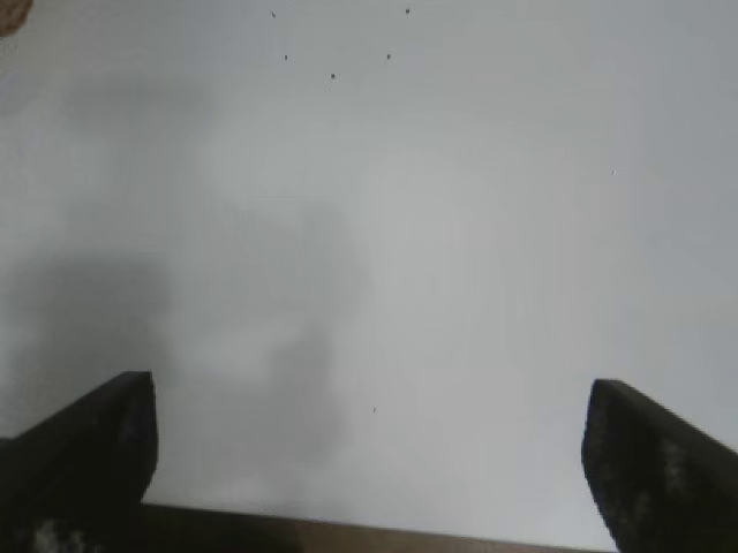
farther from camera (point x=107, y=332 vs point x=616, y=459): point x=107, y=332
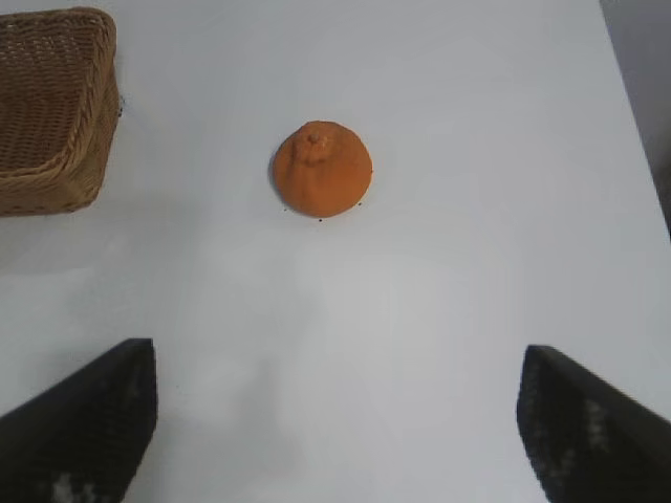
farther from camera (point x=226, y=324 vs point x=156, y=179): point x=156, y=179
